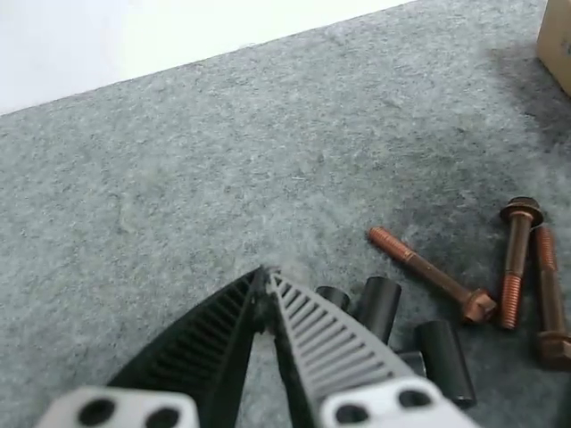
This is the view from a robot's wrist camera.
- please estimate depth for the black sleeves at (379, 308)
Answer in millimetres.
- 186mm from the camera.
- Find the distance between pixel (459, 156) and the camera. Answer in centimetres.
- 26.1cm, roughly.
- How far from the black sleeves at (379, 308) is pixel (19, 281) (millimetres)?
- I'd say 231mm.
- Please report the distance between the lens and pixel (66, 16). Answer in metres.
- Maybe 0.375m.
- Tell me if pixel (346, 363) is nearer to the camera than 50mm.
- no
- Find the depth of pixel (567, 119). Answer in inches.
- Somewhere near 10.4in.
